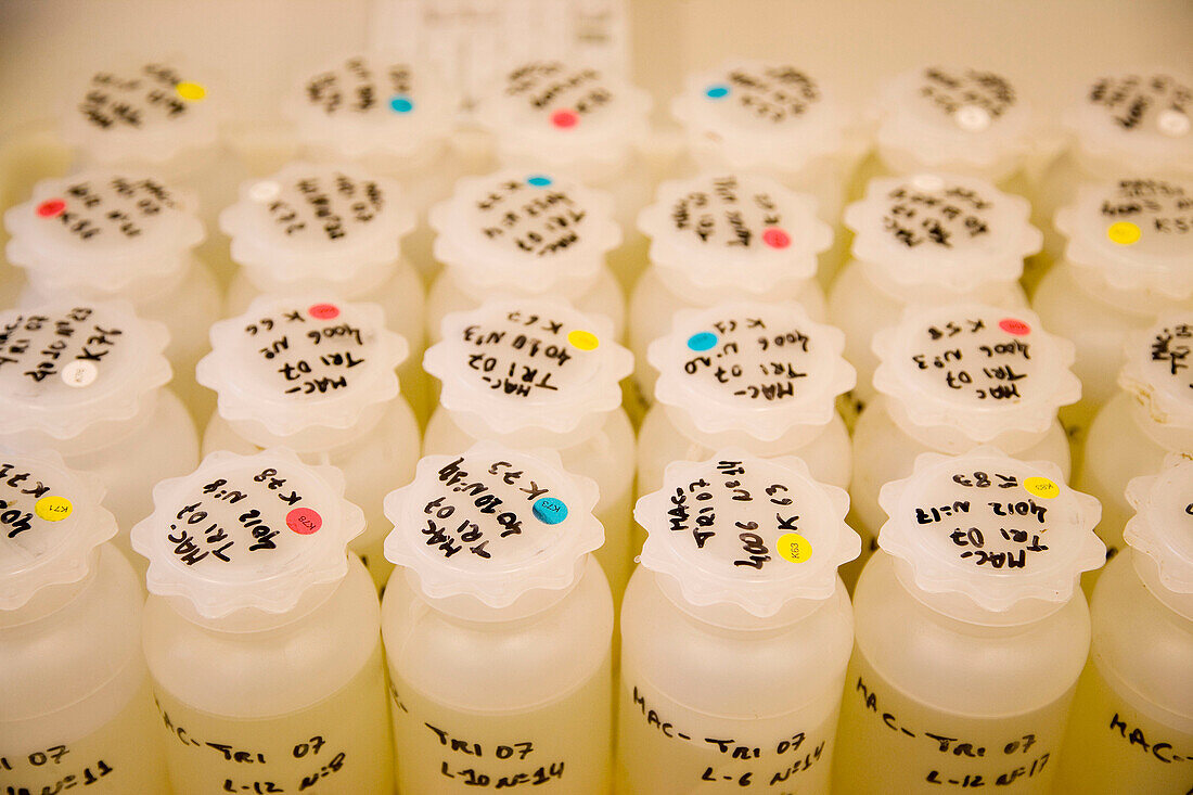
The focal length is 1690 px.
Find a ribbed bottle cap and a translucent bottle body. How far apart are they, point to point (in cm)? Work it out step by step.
Ribbed bottle cap: at (248, 531), depth ~ 63.0 cm
Translucent bottle body: at (727, 696), depth ~ 63.1 cm
Gap across the image ~ 18.9 cm
Depth gap = 63.1 - 63.0 = 0.1 cm
Distance = sqrt(gap across the image**2 + depth gap**2) = sqrt(18.9**2 + 0.1**2) = 18.9 cm
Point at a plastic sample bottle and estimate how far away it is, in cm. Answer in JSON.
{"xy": [499, 626], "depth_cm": 62.9}
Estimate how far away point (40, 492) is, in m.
0.646
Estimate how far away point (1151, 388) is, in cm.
70.5
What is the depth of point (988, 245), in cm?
77.9
